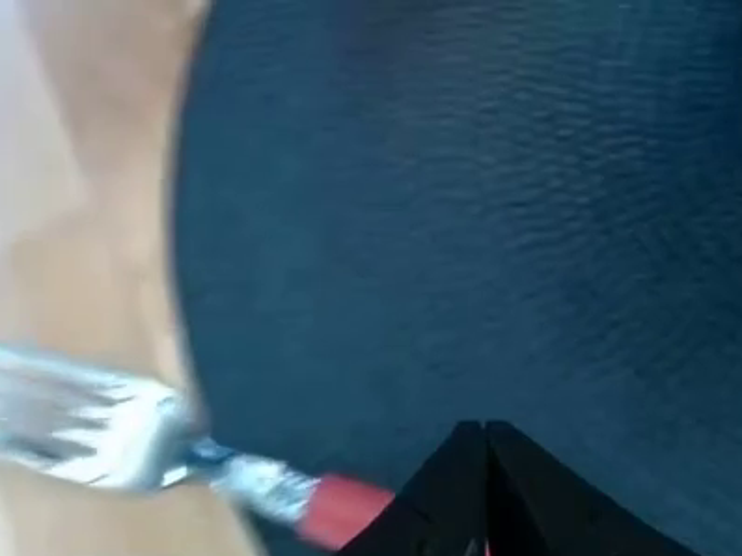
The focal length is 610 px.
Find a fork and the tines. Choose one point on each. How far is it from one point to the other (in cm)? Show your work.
Fork: at (110, 439), depth ≈ 14.5 cm
Tines: at (6, 400), depth ≈ 15.5 cm
Gap in the image plane ≈ 3.3 cm
Depth gap = 15.5 − 14.5 = 1.0 cm
Distance = √(gap in the image plane² + depth gap²) = √(3.3² + 1.0²) = 3.4 cm
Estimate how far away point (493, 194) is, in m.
0.148
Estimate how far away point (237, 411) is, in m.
0.144
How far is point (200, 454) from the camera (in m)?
0.142
